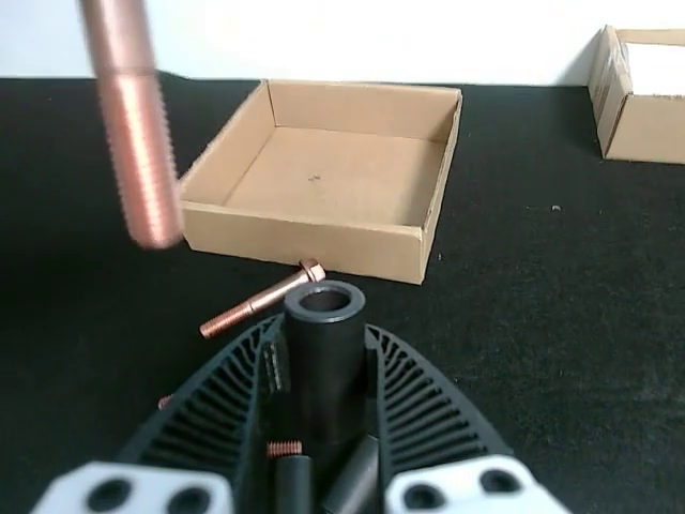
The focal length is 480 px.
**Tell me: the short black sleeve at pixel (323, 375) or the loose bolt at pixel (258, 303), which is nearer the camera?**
The short black sleeve

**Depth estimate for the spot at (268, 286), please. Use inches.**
11.6 in

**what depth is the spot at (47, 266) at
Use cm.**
32.0 cm

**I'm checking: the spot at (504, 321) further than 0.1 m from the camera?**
Yep

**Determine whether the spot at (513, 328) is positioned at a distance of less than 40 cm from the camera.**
Yep

